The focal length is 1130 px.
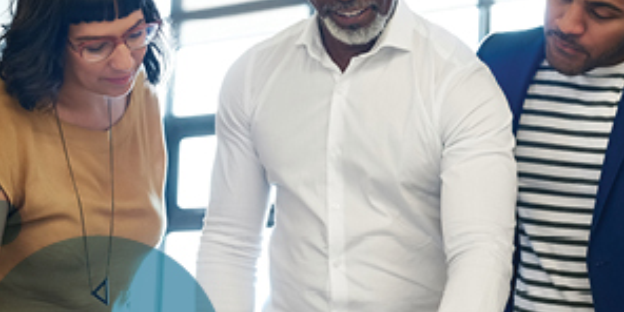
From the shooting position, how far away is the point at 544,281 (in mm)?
1666

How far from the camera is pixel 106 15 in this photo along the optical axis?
1708mm

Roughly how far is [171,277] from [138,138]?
3167 millimetres

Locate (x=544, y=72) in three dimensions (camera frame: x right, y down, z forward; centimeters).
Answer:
(36, -13, 175)

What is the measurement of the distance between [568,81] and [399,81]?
0.27m

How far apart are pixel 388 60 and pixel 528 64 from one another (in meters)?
0.23

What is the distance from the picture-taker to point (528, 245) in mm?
1684

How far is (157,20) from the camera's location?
1.80 metres

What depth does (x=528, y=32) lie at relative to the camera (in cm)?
183

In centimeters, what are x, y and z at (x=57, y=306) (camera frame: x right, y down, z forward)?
(-38, 22, 167)

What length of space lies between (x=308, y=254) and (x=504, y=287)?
1.01 feet

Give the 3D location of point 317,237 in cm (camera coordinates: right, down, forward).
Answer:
(1, 12, 166)

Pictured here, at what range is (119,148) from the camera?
1762 mm

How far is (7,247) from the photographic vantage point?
165cm

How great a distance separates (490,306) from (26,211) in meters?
0.69

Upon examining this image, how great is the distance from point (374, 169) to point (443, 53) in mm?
203

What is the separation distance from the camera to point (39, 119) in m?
1.70

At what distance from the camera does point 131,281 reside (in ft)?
5.75
